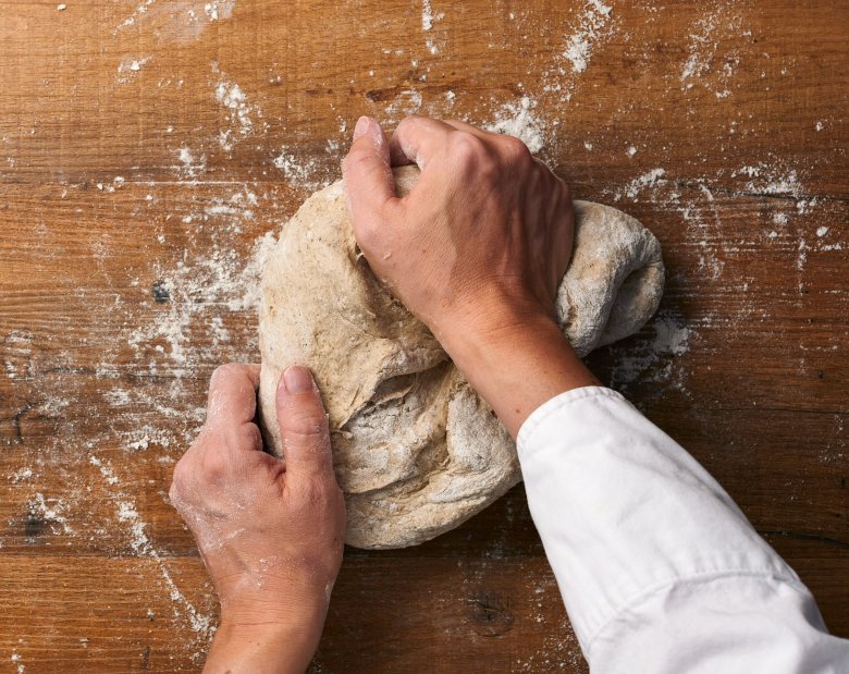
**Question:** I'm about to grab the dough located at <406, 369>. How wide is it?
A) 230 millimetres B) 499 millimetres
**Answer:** A

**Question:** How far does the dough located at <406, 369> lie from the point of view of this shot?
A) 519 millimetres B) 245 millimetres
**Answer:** A

